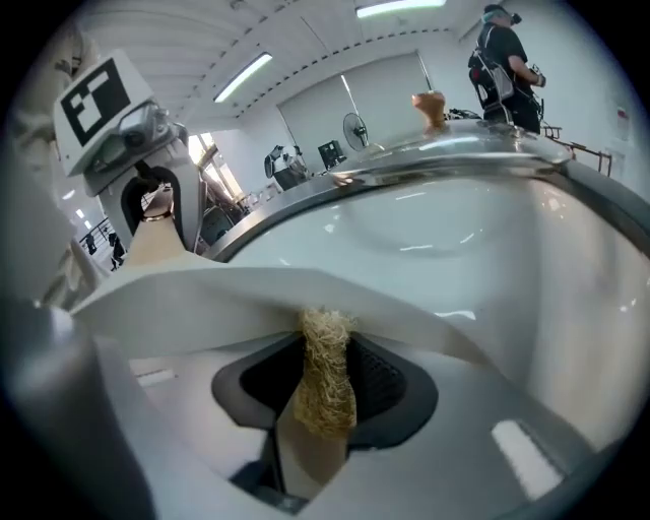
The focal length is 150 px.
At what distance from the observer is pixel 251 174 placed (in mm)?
3968

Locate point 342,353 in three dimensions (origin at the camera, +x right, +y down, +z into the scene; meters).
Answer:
(0.010, 0.068, 0.097)

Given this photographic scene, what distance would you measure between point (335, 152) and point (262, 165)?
222.6 cm

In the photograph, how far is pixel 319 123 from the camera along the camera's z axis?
9.683 ft

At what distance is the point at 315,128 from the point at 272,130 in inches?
44.29

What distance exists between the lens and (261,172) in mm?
3895

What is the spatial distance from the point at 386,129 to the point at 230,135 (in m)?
4.225

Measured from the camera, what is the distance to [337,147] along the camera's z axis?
2.880 metres

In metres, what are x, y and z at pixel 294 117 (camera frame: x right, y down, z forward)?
(-0.836, -3.427, 2.940)

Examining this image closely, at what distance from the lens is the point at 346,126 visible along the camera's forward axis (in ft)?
8.437

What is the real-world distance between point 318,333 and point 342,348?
21 millimetres

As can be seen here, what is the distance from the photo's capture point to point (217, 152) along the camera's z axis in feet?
12.007

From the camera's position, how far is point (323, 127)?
3.004 m

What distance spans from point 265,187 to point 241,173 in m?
0.982

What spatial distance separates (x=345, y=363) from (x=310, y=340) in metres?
0.030

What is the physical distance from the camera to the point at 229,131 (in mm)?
3201

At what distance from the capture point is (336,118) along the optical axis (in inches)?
110.43

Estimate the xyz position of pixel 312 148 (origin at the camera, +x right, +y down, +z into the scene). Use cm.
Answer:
(-40.1, -274.3, 340.4)
